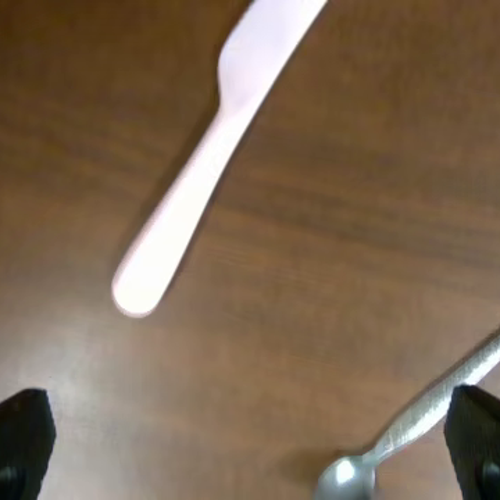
From the camera's view, is it untrue that the white serrated plastic knife at pixel (277,20) is not to the left of the grey metal handle at pixel (425,411)? Answer: Yes.
Trimming the picture from its right side, which would disappear sooner: the grey metal handle at pixel (425,411) or the white serrated plastic knife at pixel (277,20)? Answer: The grey metal handle.
If this photo were turned upside down, which would then appear lower in it: the grey metal handle at pixel (425,411) or the white serrated plastic knife at pixel (277,20)? Answer: The white serrated plastic knife.
